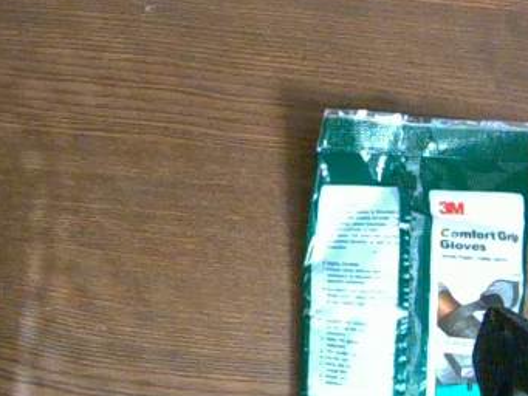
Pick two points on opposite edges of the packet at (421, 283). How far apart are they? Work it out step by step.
Physical size ≈ 13.1 cm
Endpoints: (303, 277), (524, 290)
Apparent size = √((524 - 303)² + (290 - 277)²) = 221 px
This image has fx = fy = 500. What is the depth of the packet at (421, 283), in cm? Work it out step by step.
Distance = focal length · physical size / apparent size = 500 · 13.1 / 221 = 29.6 cm
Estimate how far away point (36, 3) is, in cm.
32.3
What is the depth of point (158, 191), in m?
0.315
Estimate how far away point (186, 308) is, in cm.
31.0
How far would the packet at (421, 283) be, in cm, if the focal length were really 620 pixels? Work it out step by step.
Distance = focal length · physical size / apparent size = 620 · 13.1 / 221 = 36.8 cm
